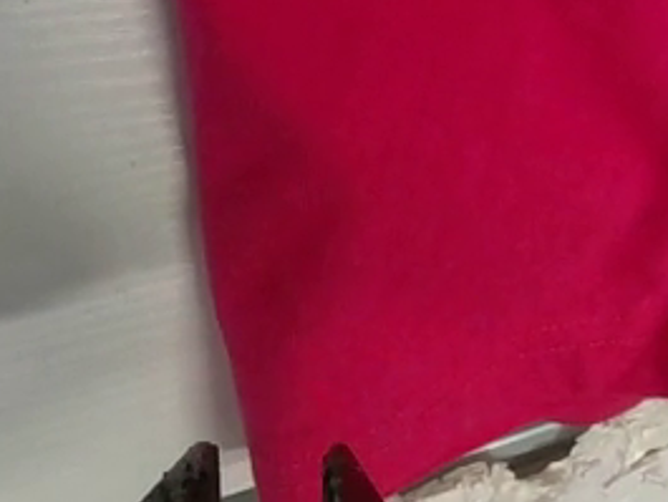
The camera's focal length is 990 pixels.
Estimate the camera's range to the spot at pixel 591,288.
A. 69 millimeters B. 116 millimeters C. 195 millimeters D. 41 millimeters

C

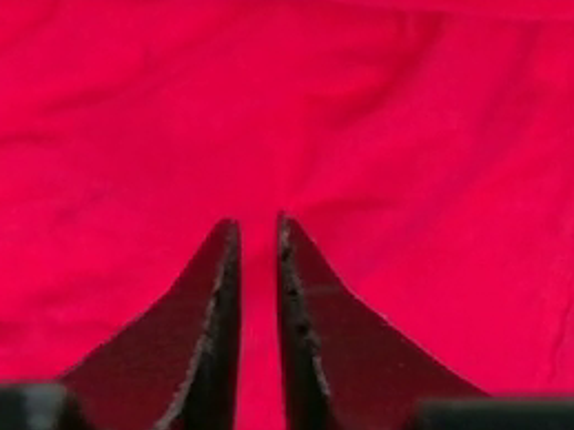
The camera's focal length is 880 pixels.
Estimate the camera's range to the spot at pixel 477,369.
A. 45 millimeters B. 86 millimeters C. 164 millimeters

B

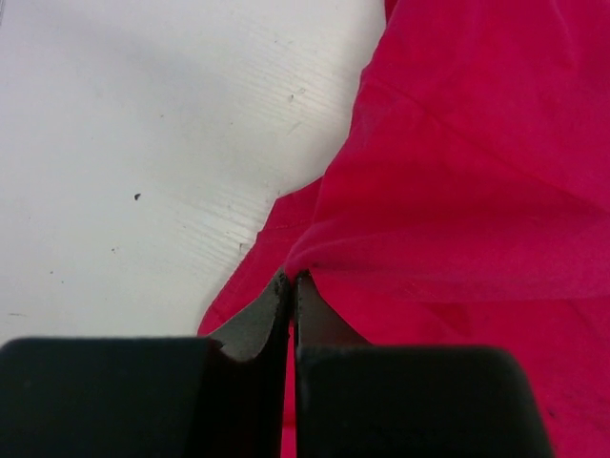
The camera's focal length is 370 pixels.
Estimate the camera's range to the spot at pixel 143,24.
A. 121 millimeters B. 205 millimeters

B

